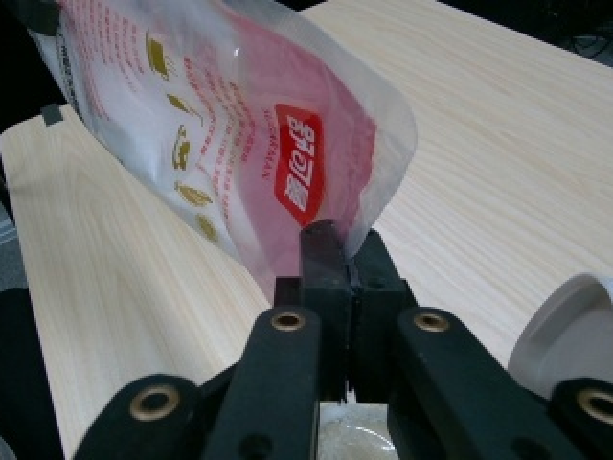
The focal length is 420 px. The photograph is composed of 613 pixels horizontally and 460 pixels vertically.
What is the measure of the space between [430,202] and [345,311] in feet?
0.95

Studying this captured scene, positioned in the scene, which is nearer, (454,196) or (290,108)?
(290,108)

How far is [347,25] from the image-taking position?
0.57 meters

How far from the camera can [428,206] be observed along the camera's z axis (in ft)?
1.14

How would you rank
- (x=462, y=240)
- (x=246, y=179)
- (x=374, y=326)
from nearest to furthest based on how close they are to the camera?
(x=374, y=326) → (x=246, y=179) → (x=462, y=240)

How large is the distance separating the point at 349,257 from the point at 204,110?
0.09 meters

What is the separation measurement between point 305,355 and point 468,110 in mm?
421

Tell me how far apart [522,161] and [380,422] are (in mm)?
261

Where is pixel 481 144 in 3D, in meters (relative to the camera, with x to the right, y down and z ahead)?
(0.163, -0.079, 0.389)

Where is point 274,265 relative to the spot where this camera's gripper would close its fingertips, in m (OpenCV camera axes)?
(-0.019, 0.007, 0.046)

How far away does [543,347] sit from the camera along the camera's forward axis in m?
0.13

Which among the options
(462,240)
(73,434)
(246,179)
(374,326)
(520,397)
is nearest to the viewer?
(520,397)

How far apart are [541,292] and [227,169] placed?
24.0 cm

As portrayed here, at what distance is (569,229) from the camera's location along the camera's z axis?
31.9 cm

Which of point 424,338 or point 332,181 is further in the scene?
point 332,181

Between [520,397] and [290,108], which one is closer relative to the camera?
[520,397]

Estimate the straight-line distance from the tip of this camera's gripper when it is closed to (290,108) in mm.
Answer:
41

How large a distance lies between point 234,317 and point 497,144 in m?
0.28

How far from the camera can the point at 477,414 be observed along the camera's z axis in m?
0.05

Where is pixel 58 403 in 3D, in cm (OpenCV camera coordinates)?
(-16.4, 11.5, 27.1)

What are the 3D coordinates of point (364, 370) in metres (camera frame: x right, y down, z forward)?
(0.011, 0.027, 0.081)

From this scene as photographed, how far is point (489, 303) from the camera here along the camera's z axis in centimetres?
28.6

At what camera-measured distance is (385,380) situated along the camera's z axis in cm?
8.1

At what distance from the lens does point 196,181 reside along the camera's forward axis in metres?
0.17

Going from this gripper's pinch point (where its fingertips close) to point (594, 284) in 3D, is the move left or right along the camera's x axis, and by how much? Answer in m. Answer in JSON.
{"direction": "right", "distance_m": 0.063}

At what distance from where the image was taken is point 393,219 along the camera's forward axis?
342 millimetres

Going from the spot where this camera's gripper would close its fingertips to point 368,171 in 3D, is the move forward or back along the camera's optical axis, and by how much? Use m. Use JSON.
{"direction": "back", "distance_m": 0.020}
